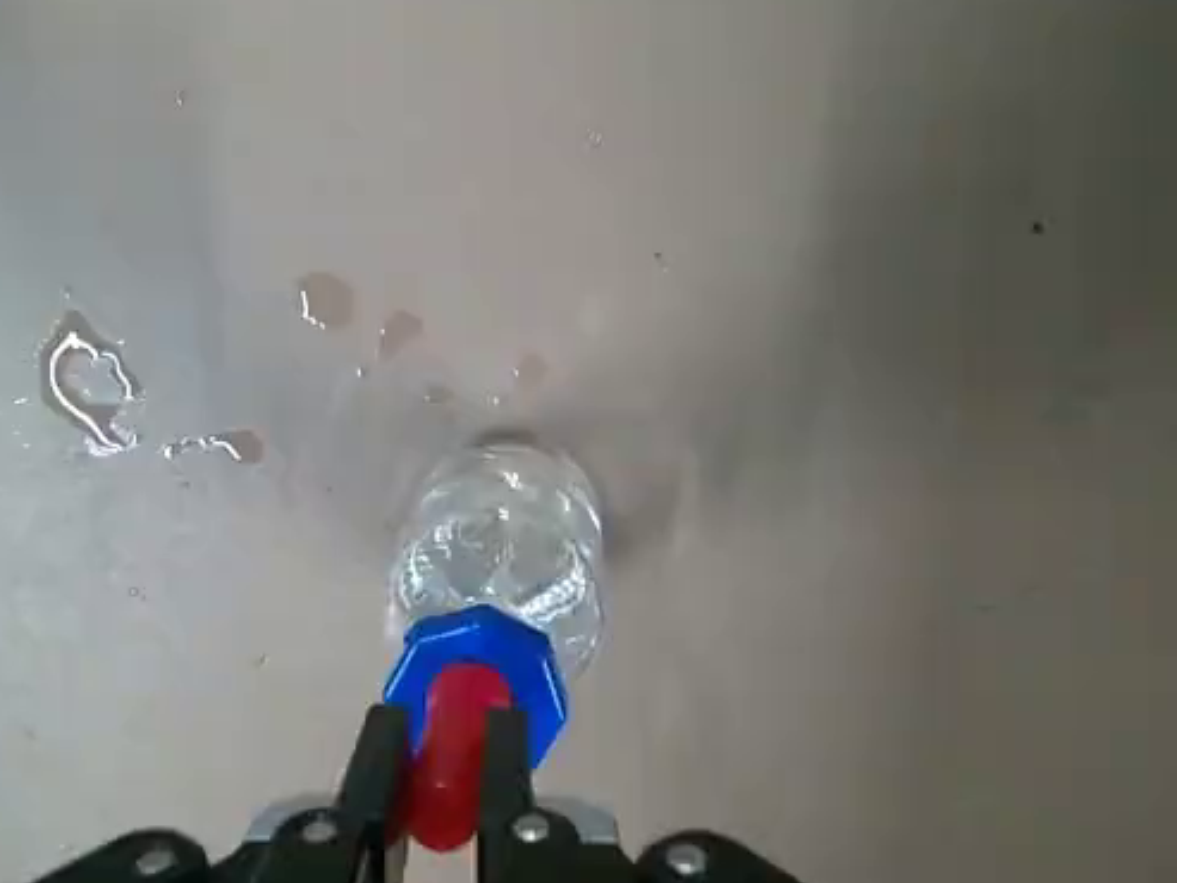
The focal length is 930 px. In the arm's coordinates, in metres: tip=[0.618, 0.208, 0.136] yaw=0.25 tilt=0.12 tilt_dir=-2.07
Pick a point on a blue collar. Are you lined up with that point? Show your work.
Blue collar: at (526, 659)
Going straight down, the gripper lands at: (451, 752)
Error right in the picture ≈ 0.012 m
Error up in the picture ≈ 0.007 m
Picture right, in the arm's axes = (cos(yaw), sin(yaw)) = (cos(0.25), sin(0.25)) = (0.969, 0.247)
Picture up, in the arm's axes = (-sin(yaw), cos(yaw)) = (-0.247, 0.969)
Move = error right × picture right + error up × picture up = 0.012 × (0.969, 0.247) + 0.007 × (-0.247, 0.969) = (0.010, 0.010) m
Target = tip + move = (0.618, 0.208) + (0.010, 0.010) = (0.628, 0.218) m
Length of the move = √(0.010² + 0.010²) = 0.014 m
Lined up (within 0.02 m)? 0.014 < 0.02, so yes
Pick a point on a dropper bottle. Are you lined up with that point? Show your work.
Dropper bottle: at (495, 540)
Going straight down, the gripper lands at: (451, 752)
Error right in the picture ≈ 0.002 m
Error up in the picture ≈ 0.015 m
Picture right, in the arm's axes = (cos(yaw), sin(yaw)) = (cos(0.25), sin(0.25)) = (0.969, 0.247)
Picture up, in the arm's axes = (-sin(yaw), cos(yaw)) = (-0.247, 0.969)
Move = error right × picture right + error up × picture up = 0.002 × (0.969, 0.247) + 0.015 × (-0.247, 0.969) = (-0.002, 0.015) m
Target = tip + move = (0.618, 0.208) + (-0.002, 0.015) = (0.616, 0.223) m
Length of the move = √((-0.002)² + 0.015²) = 0.015 m
Lined up (within 0.02 m)? 0.015 < 0.02, so yes
